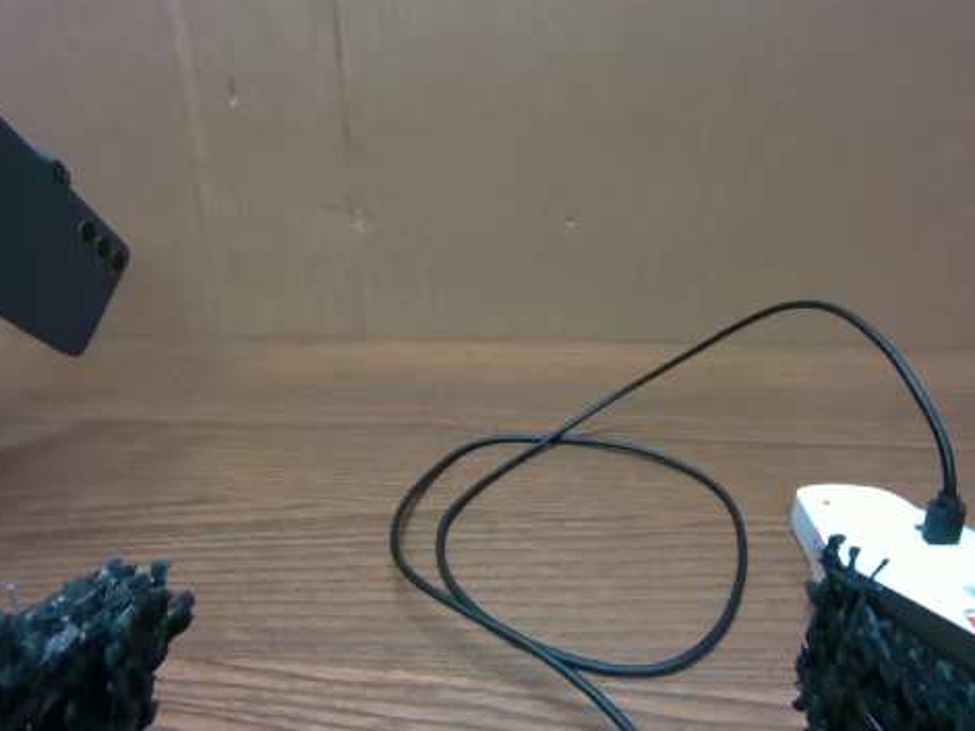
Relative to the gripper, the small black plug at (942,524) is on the right.
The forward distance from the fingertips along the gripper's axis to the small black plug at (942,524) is 0.160 m.
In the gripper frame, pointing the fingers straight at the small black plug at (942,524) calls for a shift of 0.192 m right and 0.114 m down.
